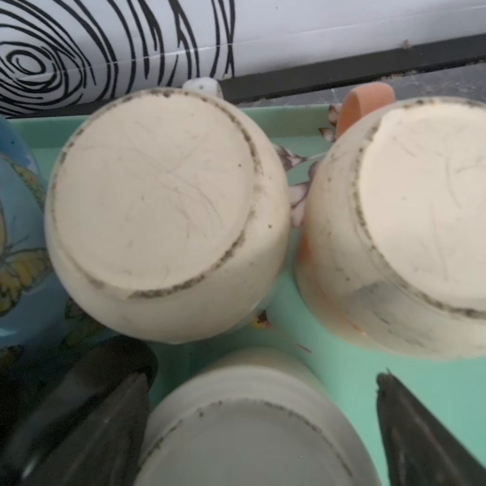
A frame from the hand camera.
In the camera frame, which vertical direction should the end effector take to avoid the green tray located at column 484, row 396: down or up? Answer in JSON.
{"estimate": "up"}
Should the gripper go down or up in the frame to widen its gap from the mug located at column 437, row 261? Answer in JSON.
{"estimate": "down"}
Judging by depth from the camera, is the mug farther or closer than the green tray located at column 484, row 396? Answer in JSON.
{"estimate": "closer"}
Name the horizontal direction in the image that the green tray located at column 484, row 396 should be moved to align with the gripper. Answer in JSON.
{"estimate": "left"}
are my fingertips right of the mug? Answer in JSON.
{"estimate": false}
